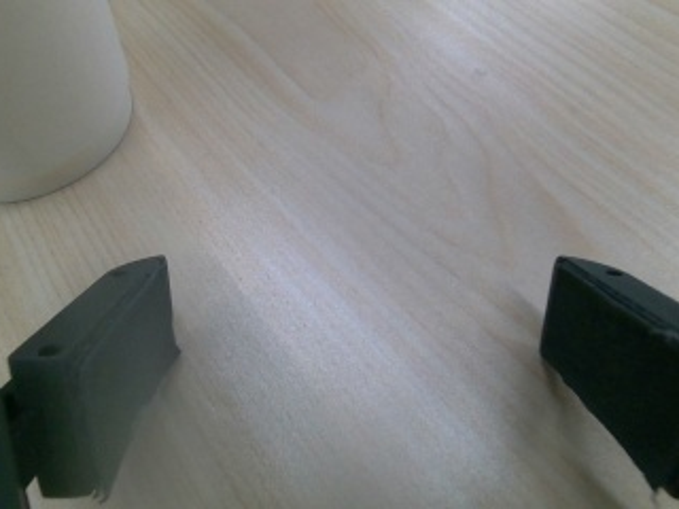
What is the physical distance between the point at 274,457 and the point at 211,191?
6.8 centimetres

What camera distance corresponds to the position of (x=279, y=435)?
95 mm

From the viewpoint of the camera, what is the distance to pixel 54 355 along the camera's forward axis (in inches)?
2.28

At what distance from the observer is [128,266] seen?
0.084 m

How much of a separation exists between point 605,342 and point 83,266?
0.112 metres

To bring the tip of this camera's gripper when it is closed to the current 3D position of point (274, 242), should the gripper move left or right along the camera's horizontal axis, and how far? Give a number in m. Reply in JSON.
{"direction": "left", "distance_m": 0.020}

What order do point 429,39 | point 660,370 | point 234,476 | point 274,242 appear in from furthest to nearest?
point 429,39
point 274,242
point 234,476
point 660,370

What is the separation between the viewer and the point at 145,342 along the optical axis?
0.077 metres

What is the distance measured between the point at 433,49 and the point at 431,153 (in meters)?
0.044

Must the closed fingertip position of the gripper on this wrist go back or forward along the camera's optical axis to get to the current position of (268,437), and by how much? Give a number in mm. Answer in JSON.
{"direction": "back", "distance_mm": 18}

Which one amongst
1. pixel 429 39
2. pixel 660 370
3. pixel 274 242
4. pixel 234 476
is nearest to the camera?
pixel 660 370

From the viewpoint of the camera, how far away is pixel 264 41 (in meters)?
0.150

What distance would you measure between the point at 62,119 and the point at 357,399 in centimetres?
9.6

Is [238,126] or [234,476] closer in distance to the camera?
[234,476]

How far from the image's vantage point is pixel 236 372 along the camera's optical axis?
0.100 meters

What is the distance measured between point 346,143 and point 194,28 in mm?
71

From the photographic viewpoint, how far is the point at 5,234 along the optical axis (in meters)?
0.113

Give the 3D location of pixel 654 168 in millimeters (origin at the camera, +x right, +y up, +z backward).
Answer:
(87, 24, -132)

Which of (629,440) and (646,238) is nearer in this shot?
(629,440)

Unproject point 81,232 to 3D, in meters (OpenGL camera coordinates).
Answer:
(-0.066, 0.006, -0.114)

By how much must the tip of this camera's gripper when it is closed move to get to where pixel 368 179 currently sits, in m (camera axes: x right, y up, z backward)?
(0.004, 0.029, -0.013)

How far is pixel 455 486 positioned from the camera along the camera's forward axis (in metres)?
0.092

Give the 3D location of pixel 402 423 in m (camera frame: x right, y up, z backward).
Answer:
(0.013, -0.036, -0.097)

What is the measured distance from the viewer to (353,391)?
0.328ft

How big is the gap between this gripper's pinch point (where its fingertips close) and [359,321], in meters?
0.009

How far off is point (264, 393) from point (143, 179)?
0.220 ft

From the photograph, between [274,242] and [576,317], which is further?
[274,242]
